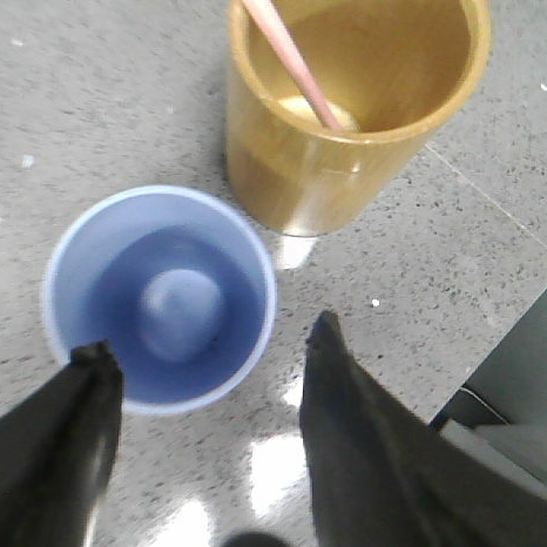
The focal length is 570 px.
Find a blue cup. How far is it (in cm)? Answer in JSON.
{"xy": [162, 272], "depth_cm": 29.7}
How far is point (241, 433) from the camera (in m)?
0.285
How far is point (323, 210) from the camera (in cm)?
24.9
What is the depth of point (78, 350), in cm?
10.5
